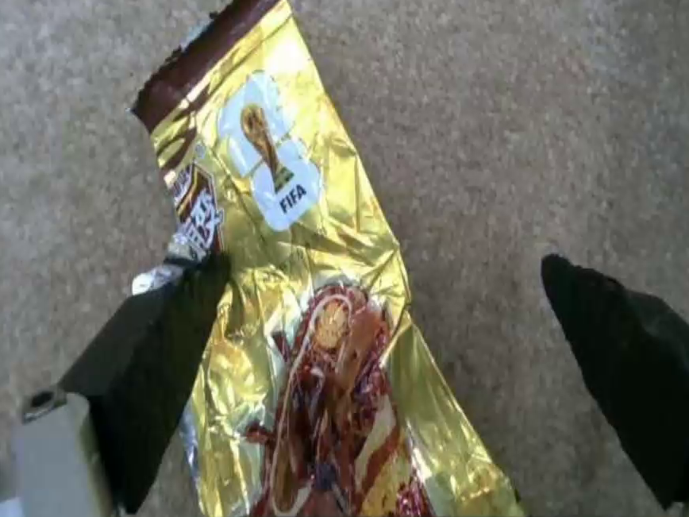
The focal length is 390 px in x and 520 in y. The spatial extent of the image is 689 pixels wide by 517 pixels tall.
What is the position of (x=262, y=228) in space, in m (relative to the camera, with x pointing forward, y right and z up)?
(0.113, -0.024, 0.006)

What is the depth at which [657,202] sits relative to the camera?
14.0 cm

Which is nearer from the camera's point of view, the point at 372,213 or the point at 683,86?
the point at 372,213

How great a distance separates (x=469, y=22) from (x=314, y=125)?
6.9 centimetres

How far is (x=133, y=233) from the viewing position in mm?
123

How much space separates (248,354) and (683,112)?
17.4 cm

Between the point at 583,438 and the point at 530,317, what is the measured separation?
0.118 feet

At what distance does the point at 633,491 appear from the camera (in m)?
0.128

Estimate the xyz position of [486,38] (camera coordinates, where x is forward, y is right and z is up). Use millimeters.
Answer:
(139, 52, 60)

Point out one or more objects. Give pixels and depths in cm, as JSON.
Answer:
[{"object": "gold snack wrapper", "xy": [306, 315], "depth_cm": 11.1}]

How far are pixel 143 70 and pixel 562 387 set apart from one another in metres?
0.160

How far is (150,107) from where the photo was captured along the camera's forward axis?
0.115m

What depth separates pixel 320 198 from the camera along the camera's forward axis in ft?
0.371

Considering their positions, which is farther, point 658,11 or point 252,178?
point 658,11

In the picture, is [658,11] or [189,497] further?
[658,11]

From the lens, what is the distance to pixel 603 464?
0.420 feet

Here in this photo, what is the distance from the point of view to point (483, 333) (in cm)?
12.8

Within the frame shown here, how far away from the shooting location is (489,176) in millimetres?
134
